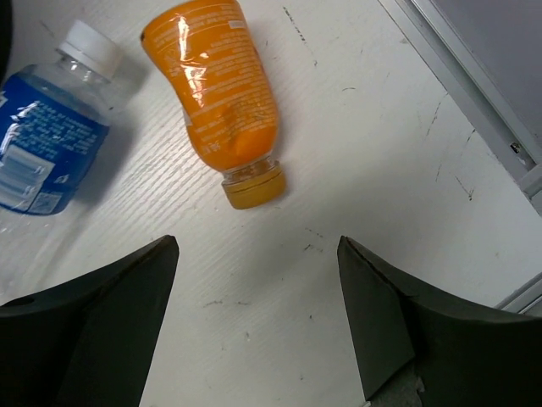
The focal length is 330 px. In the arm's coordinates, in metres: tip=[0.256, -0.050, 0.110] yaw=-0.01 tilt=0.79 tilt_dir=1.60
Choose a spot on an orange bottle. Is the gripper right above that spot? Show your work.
Orange bottle: pixel (198, 42)
Going straight down, the gripper lands at: (267, 218)
Offset right in the image ~ -0.034 m
Offset up in the image ~ 0.100 m
Image right, in the arm's axes = (cos(yaw), sin(yaw)) = (cos(-0.01), sin(-0.01)) = (1.000, -0.010)
Image up, in the arm's axes = (-sin(yaw), cos(yaw)) = (0.010, 1.000)
Move = offset right * image right + offset up * image up = -0.034 * (1.000, -0.010) + 0.100 * (0.010, 1.000) = (-0.033, 0.100) m
New position = tip + move = (0.256, -0.050) + (-0.033, 0.100) = (0.223, 0.050) m
Length of the move = sqrt((-0.033)**2 + 0.100**2) = 0.105 m
Lined up (within 0.02 m)? 0.105 >= 0.02, so no
